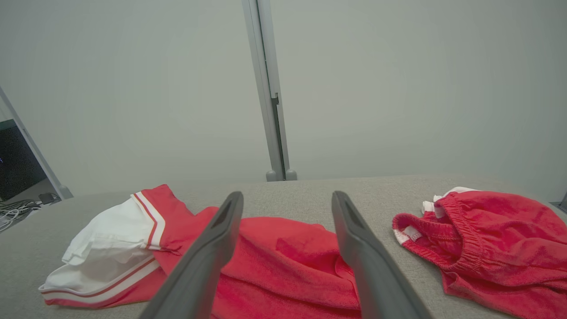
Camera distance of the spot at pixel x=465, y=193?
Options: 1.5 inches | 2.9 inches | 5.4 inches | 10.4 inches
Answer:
10.4 inches
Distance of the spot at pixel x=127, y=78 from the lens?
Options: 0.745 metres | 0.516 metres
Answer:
0.745 metres
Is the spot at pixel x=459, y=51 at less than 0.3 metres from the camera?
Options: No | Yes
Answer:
No
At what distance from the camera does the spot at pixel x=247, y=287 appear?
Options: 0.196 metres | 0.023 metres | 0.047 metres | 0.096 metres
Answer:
0.196 metres
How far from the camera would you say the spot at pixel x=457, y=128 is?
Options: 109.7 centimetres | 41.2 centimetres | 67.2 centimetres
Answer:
67.2 centimetres
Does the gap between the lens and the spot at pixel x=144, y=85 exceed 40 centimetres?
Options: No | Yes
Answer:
Yes
